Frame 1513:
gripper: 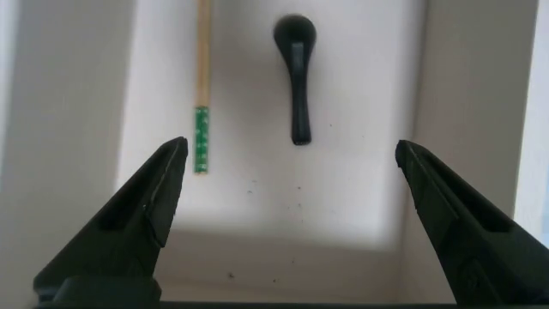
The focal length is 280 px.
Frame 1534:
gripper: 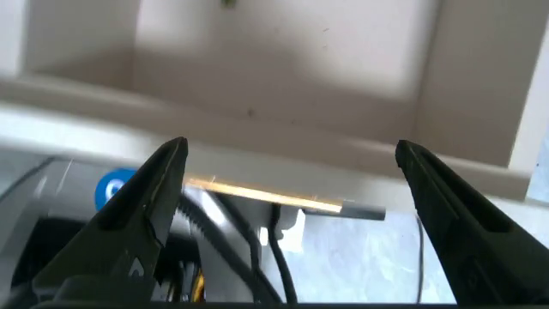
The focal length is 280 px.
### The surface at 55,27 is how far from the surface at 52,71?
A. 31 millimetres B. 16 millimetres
A. 31 millimetres

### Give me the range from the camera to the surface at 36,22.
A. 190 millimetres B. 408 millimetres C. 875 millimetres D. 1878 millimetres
A. 190 millimetres

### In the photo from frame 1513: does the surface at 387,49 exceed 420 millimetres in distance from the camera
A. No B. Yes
A. No

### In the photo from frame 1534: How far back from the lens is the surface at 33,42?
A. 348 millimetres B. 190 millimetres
B. 190 millimetres

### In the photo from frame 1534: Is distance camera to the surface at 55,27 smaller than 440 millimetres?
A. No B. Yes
B. Yes

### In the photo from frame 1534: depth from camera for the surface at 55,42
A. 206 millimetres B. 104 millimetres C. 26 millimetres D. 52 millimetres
A. 206 millimetres

